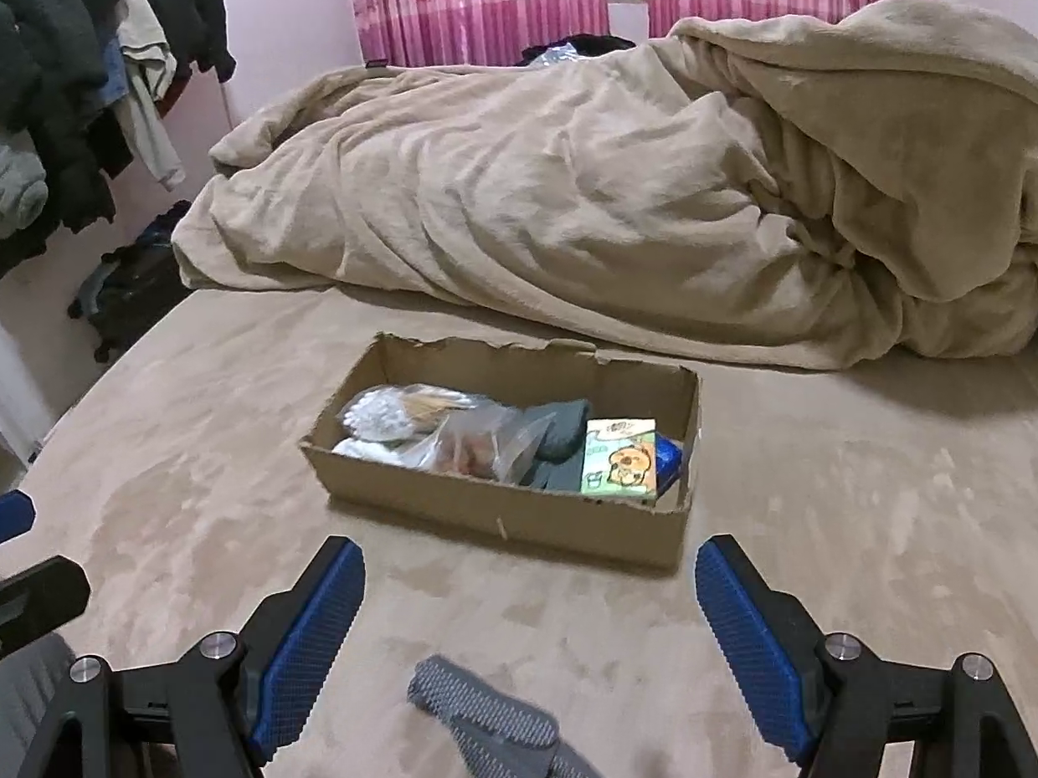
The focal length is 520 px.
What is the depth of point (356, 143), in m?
0.558
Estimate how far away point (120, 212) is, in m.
1.259
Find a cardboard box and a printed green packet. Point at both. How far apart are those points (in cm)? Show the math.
Cardboard box: pixel (521, 376), depth ~ 38.7 cm
Printed green packet: pixel (619, 447), depth ~ 31.9 cm
Offset across the image ~ 7.8 cm
Depth offset = 38.7 - 31.9 = 6.8 cm
Straight-line distance = sqrt(offset across the image**2 + depth offset**2) = sqrt(7.8**2 + 6.8**2) = 10.3 cm
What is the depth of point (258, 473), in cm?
38.8
